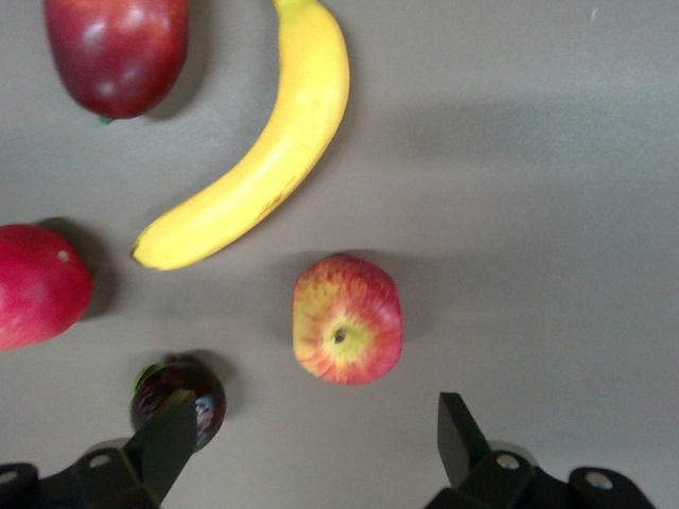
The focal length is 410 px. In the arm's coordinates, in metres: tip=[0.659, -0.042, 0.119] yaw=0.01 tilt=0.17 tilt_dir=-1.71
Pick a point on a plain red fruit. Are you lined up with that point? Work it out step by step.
Plain red fruit: at (37, 286)
Where the gripper would land: (326, 344)
Gap right in the image ≈ -0.162 m
Gap up in the image ≈ 0.032 m
Image right, in the arm's axes = (cos(yaw), sin(yaw)) = (cos(0.01), sin(0.01)) = (1.000, 0.010)
Image up, in the arm's axes = (-sin(yaw), cos(yaw)) = (-0.010, 1.000)
Move = gap right * image right + gap up * image up = -0.162 * (1.000, 0.010) + 0.032 * (-0.010, 1.000) = (-0.162, 0.030) m
Target = tip + move = (0.659, -0.042) + (-0.162, 0.030) = (0.497, -0.012) m
Distance to move = sqrt((-0.162)^2 + 0.030^2) = 0.165 m
Lined up (within 0.02 m)? 0.165 >= 0.02, so no
